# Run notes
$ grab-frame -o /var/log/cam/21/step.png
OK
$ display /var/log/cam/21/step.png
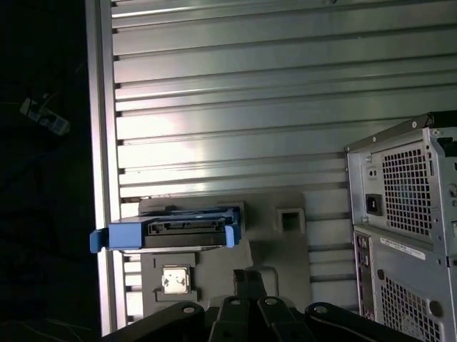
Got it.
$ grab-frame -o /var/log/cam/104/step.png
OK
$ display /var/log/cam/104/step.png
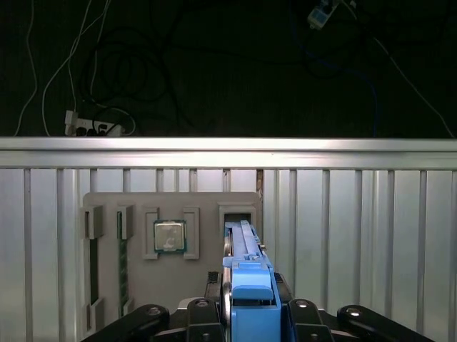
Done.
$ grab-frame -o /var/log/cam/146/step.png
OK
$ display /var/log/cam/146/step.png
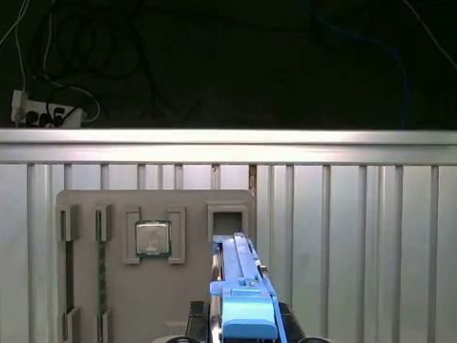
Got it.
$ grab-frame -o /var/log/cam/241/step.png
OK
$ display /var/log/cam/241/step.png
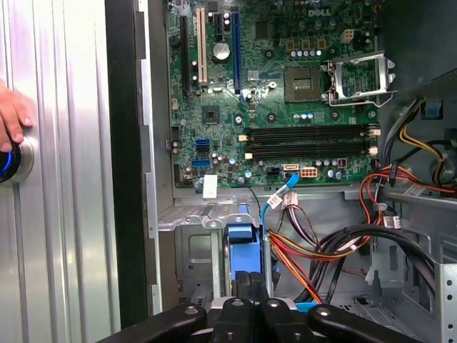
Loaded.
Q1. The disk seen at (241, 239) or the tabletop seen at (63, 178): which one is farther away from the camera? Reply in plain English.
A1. Checking the disk seen at (241, 239) against the tabletop seen at (63, 178), the farther from the camera turns out to be the tabletop.

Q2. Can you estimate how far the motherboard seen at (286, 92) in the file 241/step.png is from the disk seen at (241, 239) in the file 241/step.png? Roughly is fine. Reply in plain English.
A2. Straight-line distance, the disk seen at (241, 239) in the file 241/step.png to the motherboard seen at (286, 92) in the file 241/step.png: 20 centimeters.

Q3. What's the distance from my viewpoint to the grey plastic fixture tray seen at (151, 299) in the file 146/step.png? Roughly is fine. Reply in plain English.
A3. The grey plastic fixture tray seen at (151, 299) in the file 146/step.png is at a depth of 40 centimeters.

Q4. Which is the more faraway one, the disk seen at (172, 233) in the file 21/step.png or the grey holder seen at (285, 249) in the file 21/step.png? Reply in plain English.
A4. As for the disk seen at (172, 233) in the file 21/step.png and the grey holder seen at (285, 249) in the file 21/step.png, the farther away is the grey holder.

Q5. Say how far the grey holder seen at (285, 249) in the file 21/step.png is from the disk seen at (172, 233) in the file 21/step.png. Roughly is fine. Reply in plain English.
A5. The grey holder seen at (285, 249) in the file 21/step.png and the disk seen at (172, 233) in the file 21/step.png sit about 19 centimeters from each other.

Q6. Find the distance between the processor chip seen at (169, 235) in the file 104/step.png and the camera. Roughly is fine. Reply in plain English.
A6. The camera depth at the processor chip seen at (169, 235) in the file 104/step.png is 32 centimeters.

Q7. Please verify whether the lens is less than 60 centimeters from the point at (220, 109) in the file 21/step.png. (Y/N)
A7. Y

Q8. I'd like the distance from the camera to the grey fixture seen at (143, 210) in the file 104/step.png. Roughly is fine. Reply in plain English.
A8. In camera coordinates, the grey fixture seen at (143, 210) in the file 104/step.png has a depth of 32 centimeters.

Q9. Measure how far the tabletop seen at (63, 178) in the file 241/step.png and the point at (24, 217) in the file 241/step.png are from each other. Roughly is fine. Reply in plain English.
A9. The direct distance between the tabletop seen at (63, 178) in the file 241/step.png and the point at (24, 217) in the file 241/step.png works out to 8 centimeters.

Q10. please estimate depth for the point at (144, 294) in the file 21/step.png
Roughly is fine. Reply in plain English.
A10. The camera depth at the point at (144, 294) in the file 21/step.png is 37 centimeters.

